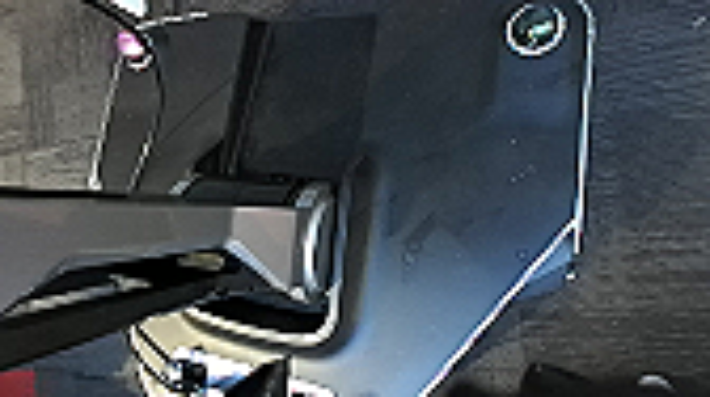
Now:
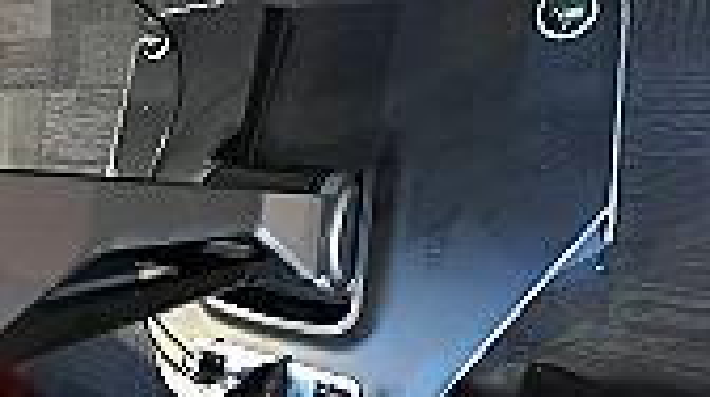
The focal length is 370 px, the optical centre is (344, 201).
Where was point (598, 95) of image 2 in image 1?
[565, 109]
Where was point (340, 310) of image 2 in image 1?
[318, 319]
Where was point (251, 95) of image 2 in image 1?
[232, 106]
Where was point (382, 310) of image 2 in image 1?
[359, 318]
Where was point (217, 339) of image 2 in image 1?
[196, 348]
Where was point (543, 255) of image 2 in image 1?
[513, 265]
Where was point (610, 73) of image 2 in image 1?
[577, 87]
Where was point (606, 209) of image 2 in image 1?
[572, 221]
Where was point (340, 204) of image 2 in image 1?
[314, 217]
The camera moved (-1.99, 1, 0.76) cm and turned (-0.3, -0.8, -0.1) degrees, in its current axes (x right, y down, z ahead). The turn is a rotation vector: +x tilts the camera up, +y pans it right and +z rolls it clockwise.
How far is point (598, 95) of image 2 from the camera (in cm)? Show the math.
Match in image 1: (565, 109)
Lens distortion: small
Without the rotation = (565, 109) rotated by (0.3, 0.8, 0.1) degrees = (573, 107)
Disparity in x = 573 - 598 = -25 px
Pixels from centre = 573 - 344 = 229 px
Depth = (focal length * move right - pixels from centre * move ahead) / disparity = (370 * (-1.99) - 229 * 0.76) / (-25) = (-736.3 - 174.04) / (-25) = -910.34 / (-25) = 36.4 cm
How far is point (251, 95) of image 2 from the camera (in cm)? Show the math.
Match in image 1: (232, 106)
Lens distortion: small
Without the rotation = (232, 106) rotated by (0.3, 0.8, 0.1) degrees = (238, 104)
Disparity in x = 238 - 251 = -13 px
Pixels from centre = 238 - 344 = -106 px
Depth = (focal length * move right - pixels from centre * move ahead) / disparity = (370 * (-1.99) - (-106) * 0.76) / (-13) = (-736.3 - (-80.56)) / (-13) = -655.74 / (-13) = 50.4 cm
